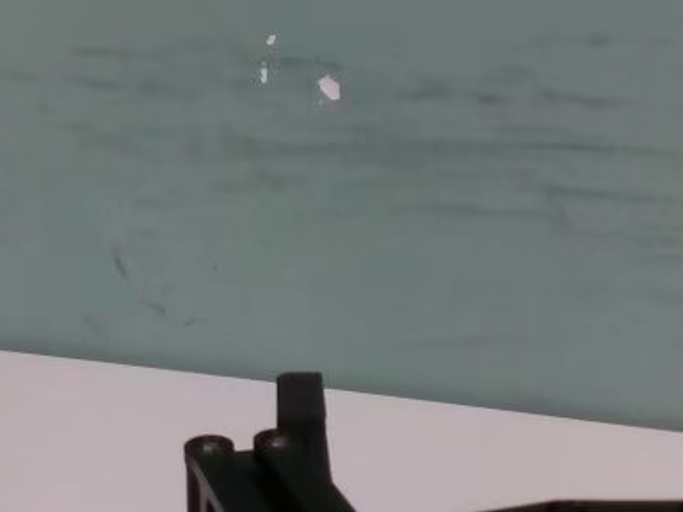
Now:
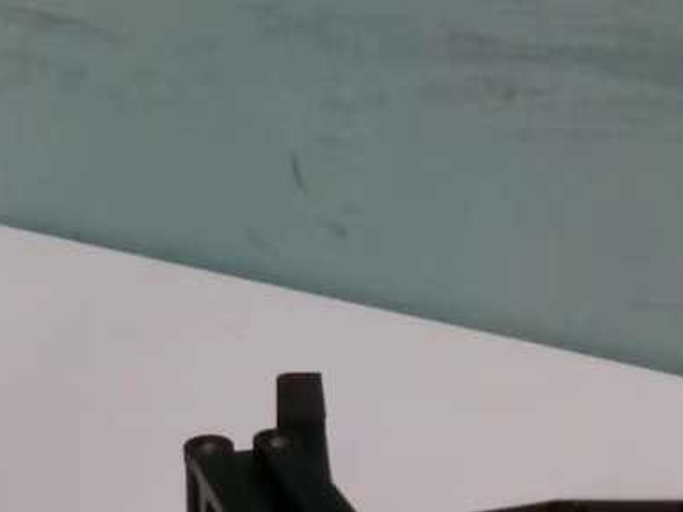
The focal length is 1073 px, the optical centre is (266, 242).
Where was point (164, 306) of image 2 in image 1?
[12, 390]
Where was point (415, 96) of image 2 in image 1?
[207, 191]
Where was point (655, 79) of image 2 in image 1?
[385, 165]
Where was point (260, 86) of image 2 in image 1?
[81, 192]
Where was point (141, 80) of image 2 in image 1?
out of view
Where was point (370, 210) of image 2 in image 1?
[183, 289]
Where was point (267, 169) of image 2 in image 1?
[95, 262]
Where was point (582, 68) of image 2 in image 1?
[331, 160]
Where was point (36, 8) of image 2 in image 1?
out of view
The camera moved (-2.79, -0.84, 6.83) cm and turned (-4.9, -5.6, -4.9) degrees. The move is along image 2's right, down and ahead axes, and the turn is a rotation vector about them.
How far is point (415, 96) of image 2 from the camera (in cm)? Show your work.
Match in image 1: (207, 191)
Lens distortion: small
Corrected for the turn = (207, 191) rotated by (4.9, 5.6, 4.9) degrees = (320, 98)
Disparity in x = 320 - 415 = -95 px
Pixels from centre = 320 - 266 = 54 px
Depth = (focal length · move right - pixels from centre · move ahead) / disparity = (1073 · (-2.79) - 54 · 6.83) / (-95) = (-2993.67 - 368.82) / (-95) = -3362.49 / (-95) = 35.4 cm
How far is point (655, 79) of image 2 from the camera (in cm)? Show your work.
Match in image 1: (385, 165)
Lens distortion: small
Corrected for the turn = (385, 165) rotated by (4.9, 5.6, 4.9) degrees = (505, 85)
Disparity in x = 505 - 655 = -150 px
Pixels from centre = 505 - 266 = 239 px
Depth = (focal length · move right - pixels from centre · move ahead) / disparity = (1073 · (-2.79) - 239 · 6.83) / (-150) = (-2993.67 - 1632.37) / (-150) = -4626.04 / (-150) = 30.8 cm
